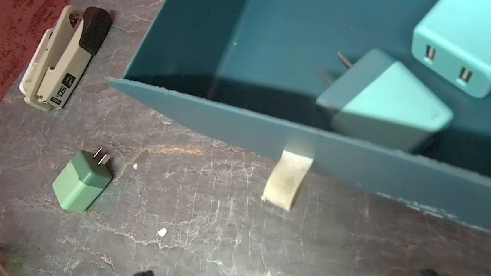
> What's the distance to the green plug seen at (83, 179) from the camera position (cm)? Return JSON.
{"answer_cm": 27.8}
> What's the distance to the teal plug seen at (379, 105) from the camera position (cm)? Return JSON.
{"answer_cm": 12.3}
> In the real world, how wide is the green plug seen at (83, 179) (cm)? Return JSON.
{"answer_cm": 4.4}
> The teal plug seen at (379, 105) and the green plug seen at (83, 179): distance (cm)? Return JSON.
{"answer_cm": 29.0}
